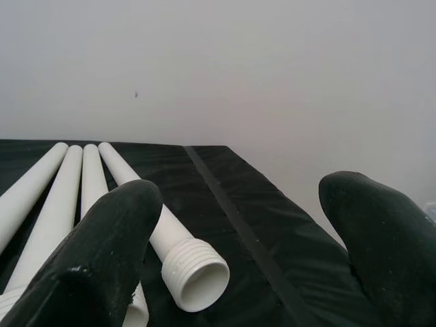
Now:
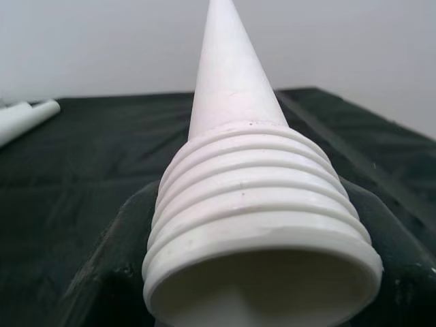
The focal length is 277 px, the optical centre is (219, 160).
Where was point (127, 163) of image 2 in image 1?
hidden
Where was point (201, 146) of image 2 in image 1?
moved
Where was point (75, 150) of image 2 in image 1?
out of view
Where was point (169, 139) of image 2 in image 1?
hidden
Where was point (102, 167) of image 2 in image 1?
out of view
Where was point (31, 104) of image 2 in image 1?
out of view
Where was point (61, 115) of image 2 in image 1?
out of view
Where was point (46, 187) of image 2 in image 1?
out of view
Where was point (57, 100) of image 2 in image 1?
out of view
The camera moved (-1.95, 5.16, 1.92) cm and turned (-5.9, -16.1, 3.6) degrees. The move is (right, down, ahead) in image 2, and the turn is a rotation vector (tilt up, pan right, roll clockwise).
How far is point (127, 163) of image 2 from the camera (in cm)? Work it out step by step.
Same point in image 1: hidden, so can't triangulate
Depth ~ 33.5 cm
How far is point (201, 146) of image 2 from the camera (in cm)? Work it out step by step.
Same point in image 1: it moved, so can't triangulate
Depth ~ 6.3 cm
